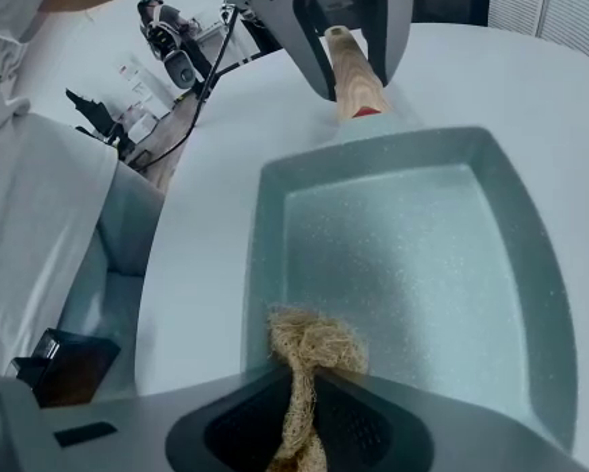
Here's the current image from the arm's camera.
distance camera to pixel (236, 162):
8.4 inches
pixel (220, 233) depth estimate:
7.0 inches
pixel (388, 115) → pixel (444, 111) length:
3.4 inches
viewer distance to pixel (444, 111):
5.9 inches
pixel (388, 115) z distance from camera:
4.8 inches
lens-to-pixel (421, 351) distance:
3.3 inches
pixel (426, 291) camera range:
3.9 inches
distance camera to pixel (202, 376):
4.8 inches
